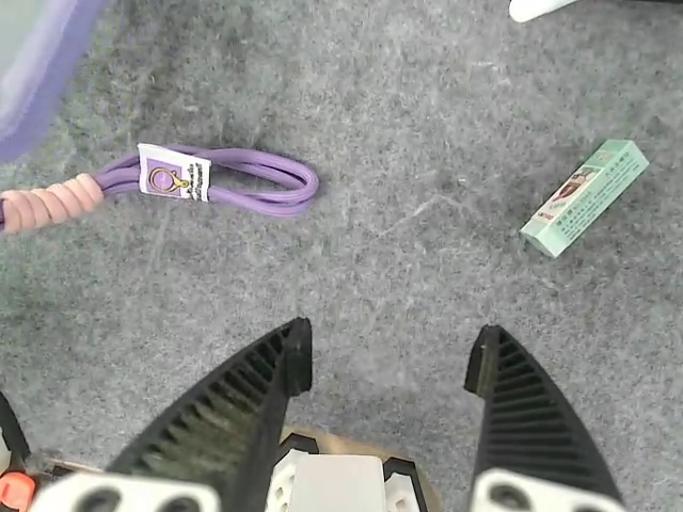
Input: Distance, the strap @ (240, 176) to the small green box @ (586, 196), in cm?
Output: 16.1 cm
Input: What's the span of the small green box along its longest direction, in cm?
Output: 6.2 cm
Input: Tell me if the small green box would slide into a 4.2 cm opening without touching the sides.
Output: yes
